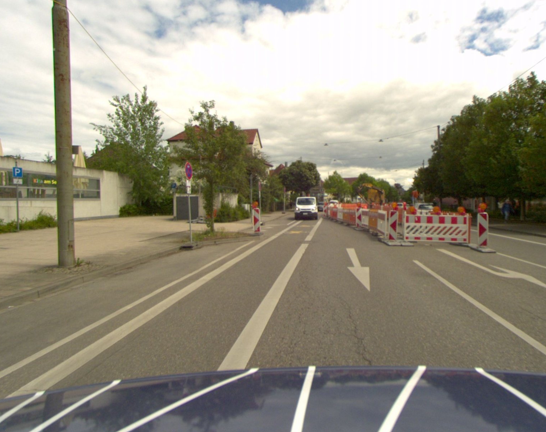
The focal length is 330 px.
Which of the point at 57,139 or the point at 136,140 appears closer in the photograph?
the point at 57,139

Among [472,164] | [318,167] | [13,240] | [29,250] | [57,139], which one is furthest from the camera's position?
[318,167]

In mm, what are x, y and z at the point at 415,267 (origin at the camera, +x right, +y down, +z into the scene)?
(3663, 1303, 7940)

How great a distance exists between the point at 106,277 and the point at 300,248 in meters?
5.70

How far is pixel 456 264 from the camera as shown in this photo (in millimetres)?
8318

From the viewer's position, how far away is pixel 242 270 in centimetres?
823

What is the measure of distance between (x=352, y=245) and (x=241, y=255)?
14.2ft

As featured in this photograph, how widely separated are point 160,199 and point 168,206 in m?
0.92

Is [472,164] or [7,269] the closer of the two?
[7,269]

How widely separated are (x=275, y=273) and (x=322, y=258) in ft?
7.96

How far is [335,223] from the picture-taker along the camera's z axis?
24617 millimetres

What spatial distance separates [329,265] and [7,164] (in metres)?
17.0

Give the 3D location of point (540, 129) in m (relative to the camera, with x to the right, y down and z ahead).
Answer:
(14.76, -4.75, 16.01)

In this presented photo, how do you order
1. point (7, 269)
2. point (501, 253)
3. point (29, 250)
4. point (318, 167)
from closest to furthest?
1. point (7, 269)
2. point (501, 253)
3. point (29, 250)
4. point (318, 167)

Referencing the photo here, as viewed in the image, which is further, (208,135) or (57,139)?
(208,135)

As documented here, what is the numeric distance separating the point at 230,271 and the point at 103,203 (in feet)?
63.6

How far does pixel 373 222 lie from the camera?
48.8 ft

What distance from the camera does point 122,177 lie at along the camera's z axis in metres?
26.3

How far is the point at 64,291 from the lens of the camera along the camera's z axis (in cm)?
670

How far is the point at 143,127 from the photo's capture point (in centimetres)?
2935

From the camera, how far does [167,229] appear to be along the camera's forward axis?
1785 cm

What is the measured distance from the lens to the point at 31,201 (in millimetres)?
18569

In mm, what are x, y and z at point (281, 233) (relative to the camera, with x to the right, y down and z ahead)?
(575, 906, 17112)
